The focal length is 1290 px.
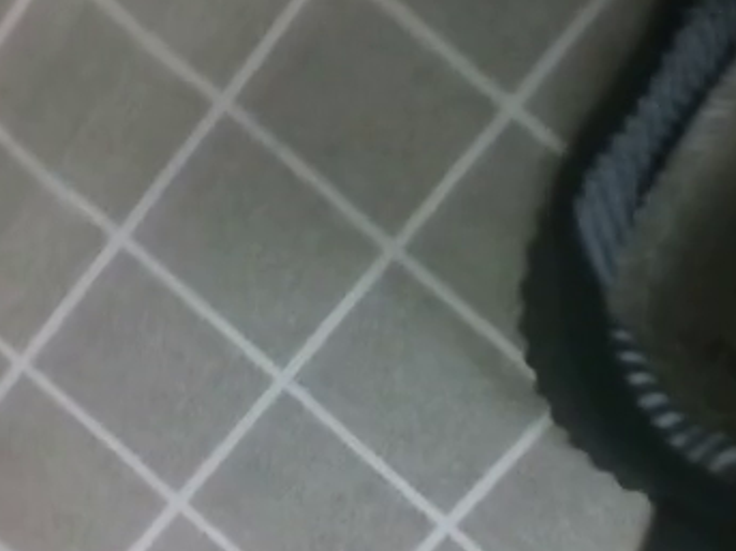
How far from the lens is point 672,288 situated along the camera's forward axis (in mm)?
252

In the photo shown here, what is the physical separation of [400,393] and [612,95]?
7.8cm

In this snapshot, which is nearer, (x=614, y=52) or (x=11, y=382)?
(x=614, y=52)

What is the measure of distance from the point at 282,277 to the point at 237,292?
0.036 feet

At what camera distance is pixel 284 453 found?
28.8 centimetres

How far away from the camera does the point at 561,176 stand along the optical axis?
0.861ft

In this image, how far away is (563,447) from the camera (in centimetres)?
27.2

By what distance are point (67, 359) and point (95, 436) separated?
1.9 centimetres

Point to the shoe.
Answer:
(616, 236)

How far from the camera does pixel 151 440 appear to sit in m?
0.296

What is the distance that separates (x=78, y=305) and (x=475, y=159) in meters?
0.097

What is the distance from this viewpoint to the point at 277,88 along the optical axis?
0.280 metres

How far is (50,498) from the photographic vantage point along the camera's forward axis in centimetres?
30.3

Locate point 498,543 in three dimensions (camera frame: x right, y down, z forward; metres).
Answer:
(0.028, 0.059, 0.278)

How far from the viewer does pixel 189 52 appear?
284mm

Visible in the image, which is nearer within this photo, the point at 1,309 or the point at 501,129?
the point at 501,129

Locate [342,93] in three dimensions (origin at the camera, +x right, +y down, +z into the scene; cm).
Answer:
(-0.5, -3.9, 27.6)
